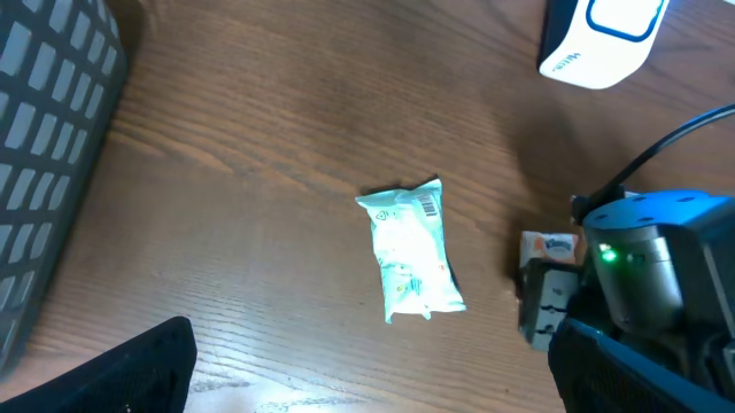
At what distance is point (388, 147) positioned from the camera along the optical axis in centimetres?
36.9

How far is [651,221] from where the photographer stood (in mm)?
177

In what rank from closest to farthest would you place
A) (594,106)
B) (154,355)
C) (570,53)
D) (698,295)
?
1. (154,355)
2. (698,295)
3. (570,53)
4. (594,106)

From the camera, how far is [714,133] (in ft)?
1.442

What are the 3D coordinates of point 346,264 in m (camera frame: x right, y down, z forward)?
(-0.023, 0.054, 0.356)

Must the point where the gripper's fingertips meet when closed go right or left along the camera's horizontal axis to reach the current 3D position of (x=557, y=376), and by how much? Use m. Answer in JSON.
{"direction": "right", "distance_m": 0.048}

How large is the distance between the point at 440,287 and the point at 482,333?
8.9cm

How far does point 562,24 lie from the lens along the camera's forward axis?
36.0 centimetres

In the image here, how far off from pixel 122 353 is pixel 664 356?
0.761 feet

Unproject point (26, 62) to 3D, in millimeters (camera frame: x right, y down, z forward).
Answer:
(-187, -79, 201)

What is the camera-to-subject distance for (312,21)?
1.188 feet

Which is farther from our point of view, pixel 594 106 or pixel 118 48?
pixel 594 106

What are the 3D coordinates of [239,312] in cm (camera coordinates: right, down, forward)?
(-11.9, 9.6, 33.8)

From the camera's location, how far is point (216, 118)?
342mm

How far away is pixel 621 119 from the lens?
0.418m

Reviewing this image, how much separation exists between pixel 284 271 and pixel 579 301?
0.808ft

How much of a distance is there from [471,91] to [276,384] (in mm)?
346

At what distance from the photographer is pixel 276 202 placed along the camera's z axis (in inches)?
13.70

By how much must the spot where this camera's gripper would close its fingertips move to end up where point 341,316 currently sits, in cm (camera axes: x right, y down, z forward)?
(-2.6, 6.9, 25.8)

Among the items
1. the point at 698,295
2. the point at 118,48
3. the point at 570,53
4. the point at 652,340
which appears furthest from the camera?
the point at 570,53

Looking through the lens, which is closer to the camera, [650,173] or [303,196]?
[303,196]

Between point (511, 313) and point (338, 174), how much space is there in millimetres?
227

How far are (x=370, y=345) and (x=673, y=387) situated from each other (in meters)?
0.316

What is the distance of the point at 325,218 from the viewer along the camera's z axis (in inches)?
13.98

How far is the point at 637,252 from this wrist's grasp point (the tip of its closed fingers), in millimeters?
155

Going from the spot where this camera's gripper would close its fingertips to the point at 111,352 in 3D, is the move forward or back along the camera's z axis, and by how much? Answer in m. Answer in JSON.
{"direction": "back", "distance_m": 0.022}
